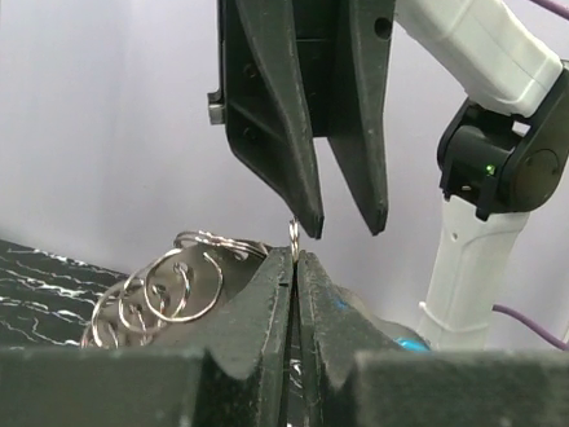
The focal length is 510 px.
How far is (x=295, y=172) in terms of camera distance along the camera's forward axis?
0.195m

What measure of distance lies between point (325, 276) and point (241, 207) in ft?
2.377

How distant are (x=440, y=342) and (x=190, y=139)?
0.515m

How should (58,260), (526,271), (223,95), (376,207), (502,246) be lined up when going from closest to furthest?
(376,207) → (223,95) → (502,246) → (526,271) → (58,260)

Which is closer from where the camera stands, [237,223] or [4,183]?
[237,223]

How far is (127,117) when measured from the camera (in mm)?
838

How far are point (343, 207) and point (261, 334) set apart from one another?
73.4 cm

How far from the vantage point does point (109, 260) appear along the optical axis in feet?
3.006

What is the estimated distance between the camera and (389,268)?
0.832m

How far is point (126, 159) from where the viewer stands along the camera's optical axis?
0.859 metres

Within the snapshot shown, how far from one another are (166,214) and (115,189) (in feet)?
0.323

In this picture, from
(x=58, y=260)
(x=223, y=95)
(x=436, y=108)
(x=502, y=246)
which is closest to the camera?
(x=223, y=95)

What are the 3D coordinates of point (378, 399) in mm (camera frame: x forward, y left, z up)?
(39, -7, -14)

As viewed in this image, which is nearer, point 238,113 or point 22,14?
point 238,113

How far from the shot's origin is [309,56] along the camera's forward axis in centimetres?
22.6

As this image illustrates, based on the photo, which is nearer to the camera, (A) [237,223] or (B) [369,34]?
(B) [369,34]

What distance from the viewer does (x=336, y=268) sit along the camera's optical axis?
84.7 centimetres

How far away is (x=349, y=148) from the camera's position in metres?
0.214

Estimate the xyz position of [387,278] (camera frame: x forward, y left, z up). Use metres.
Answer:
(0.838, -0.171, -0.108)

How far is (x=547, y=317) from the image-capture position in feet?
2.657

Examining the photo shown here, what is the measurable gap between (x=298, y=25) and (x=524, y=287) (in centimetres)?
72.7

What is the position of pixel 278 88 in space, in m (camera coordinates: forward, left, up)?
(0.194, 0.002, 0.048)

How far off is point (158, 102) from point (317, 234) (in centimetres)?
69.3
